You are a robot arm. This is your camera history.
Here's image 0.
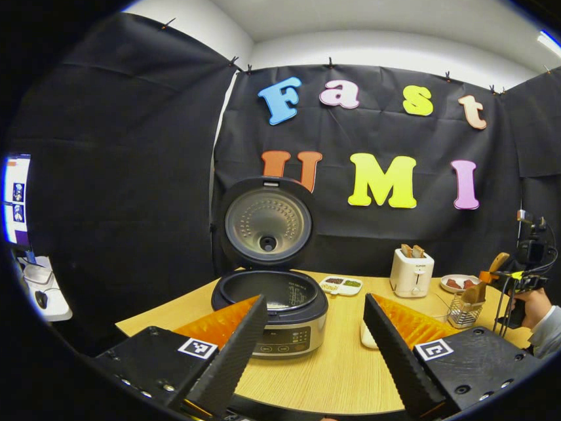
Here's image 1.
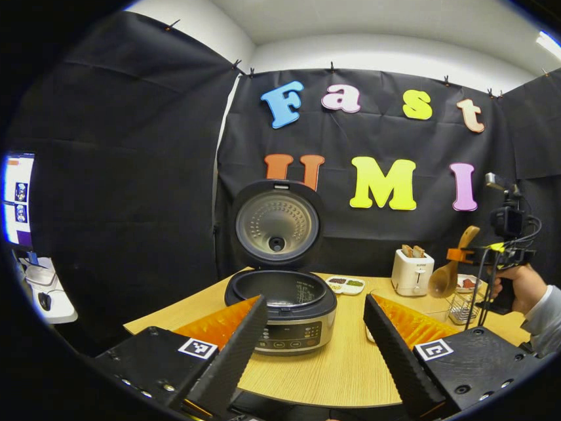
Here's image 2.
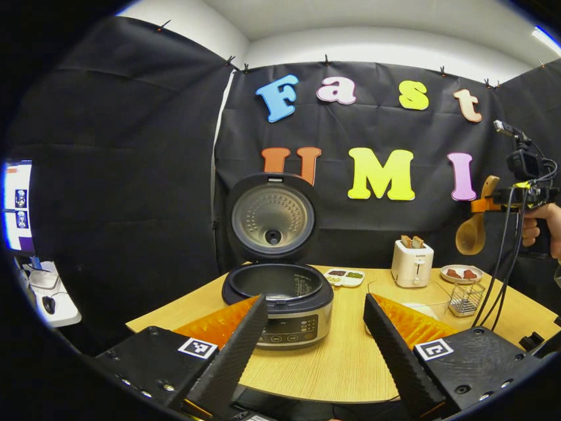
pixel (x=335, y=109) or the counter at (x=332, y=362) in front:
The counter at (x=332, y=362).
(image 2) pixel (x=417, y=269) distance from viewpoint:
59.0 centimeters.
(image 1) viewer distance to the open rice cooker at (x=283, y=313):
32.9 centimeters.
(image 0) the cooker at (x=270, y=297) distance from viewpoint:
50.9 centimeters.
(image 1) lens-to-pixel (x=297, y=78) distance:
108.7 centimeters.
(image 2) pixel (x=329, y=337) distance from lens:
39.1 centimeters.
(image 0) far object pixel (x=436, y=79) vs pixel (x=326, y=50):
Pixel (x=326, y=50).
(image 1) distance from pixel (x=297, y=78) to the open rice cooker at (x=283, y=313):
138.4 centimeters.
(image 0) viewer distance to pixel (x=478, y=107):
63.6 centimeters.
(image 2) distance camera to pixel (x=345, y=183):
99.1 centimeters.
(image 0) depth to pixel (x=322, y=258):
99.2 centimeters.
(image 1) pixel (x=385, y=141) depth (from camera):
93.9 centimeters.
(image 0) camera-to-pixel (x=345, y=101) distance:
96.8 centimeters.
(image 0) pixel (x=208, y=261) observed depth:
116.9 centimeters.
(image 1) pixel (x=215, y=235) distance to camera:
119.3 centimeters.
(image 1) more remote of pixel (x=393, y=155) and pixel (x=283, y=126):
Pixel (x=283, y=126).
